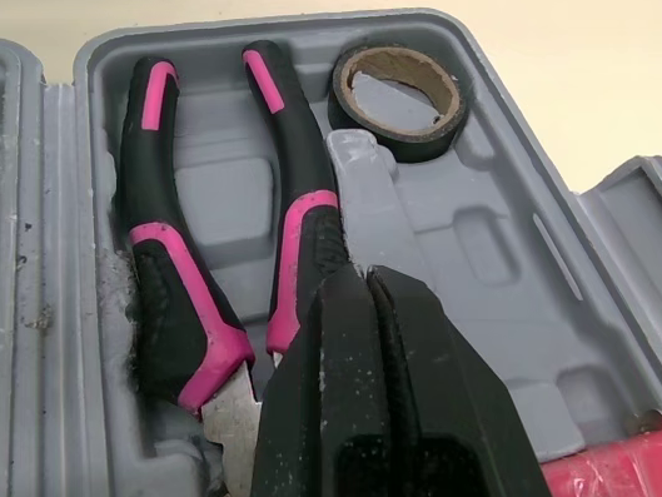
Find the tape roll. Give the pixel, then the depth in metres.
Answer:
[402, 83], 0.156 metres

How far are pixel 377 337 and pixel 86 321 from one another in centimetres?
6.5

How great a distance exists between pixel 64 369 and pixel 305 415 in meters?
0.058

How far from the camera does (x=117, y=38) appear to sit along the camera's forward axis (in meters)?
0.135

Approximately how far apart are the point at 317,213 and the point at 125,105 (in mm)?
69

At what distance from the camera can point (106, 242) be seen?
0.109m

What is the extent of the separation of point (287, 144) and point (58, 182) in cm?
5.6

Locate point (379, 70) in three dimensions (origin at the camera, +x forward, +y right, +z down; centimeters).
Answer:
(15.6, 1.6, -5.8)

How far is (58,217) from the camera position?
109 mm

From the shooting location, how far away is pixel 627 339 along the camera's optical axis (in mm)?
110

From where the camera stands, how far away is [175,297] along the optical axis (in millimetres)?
101

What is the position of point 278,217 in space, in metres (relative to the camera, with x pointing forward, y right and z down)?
(0.127, -0.014, -0.008)

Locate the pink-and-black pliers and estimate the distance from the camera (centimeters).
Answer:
(179,303), 10.1 centimeters

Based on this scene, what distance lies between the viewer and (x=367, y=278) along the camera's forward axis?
3.81 inches

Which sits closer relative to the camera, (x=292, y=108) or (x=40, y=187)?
(x=40, y=187)

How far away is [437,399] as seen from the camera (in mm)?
60

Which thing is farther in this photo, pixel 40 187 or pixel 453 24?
pixel 453 24

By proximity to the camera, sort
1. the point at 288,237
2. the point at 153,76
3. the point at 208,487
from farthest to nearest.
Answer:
the point at 153,76
the point at 288,237
the point at 208,487

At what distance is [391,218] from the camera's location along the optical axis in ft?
0.407
